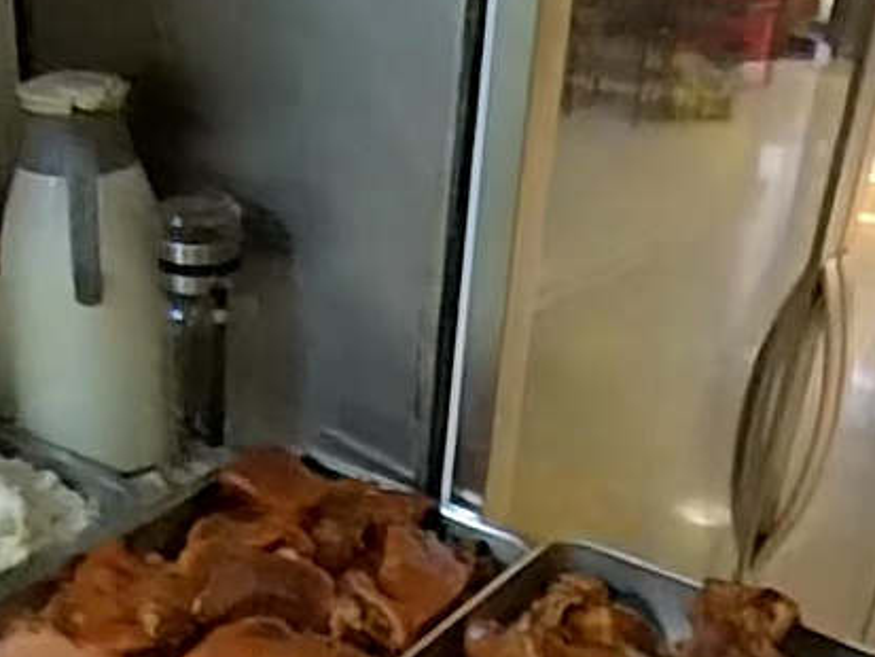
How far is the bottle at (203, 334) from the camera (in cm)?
99.5
